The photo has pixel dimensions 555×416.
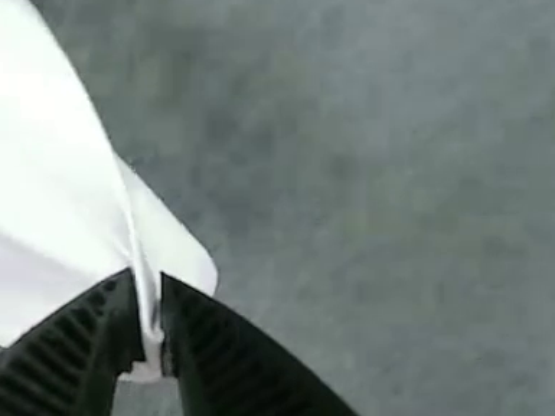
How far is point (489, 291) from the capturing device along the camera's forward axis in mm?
289

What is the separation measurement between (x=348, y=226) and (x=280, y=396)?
174 mm

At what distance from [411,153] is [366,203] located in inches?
1.07

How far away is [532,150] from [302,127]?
0.10m

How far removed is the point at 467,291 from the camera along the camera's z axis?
0.941 ft

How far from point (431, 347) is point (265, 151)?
109 millimetres

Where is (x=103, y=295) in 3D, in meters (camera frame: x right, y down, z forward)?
(-0.033, 0.017, 0.123)

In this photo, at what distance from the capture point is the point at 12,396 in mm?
93

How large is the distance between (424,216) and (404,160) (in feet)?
0.08

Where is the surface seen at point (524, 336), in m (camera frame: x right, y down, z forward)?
(0.104, 0.055, 0.296)

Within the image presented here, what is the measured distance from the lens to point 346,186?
0.27 m

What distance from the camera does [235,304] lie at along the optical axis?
262mm

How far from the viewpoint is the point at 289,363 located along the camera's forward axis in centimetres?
10.8

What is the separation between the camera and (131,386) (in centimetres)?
25.6

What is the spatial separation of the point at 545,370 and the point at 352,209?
11.4cm

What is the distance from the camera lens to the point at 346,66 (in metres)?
0.26

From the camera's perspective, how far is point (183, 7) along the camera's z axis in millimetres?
243

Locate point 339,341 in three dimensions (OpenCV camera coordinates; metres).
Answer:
(0.025, 0.055, 0.275)
